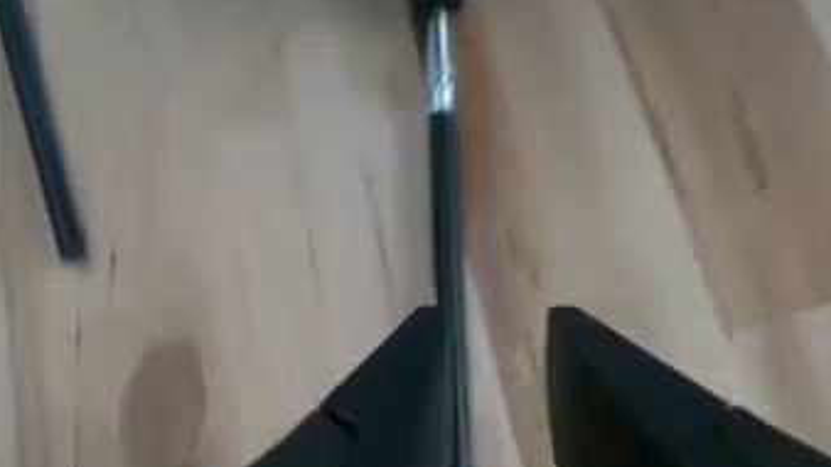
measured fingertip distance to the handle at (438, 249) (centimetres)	6
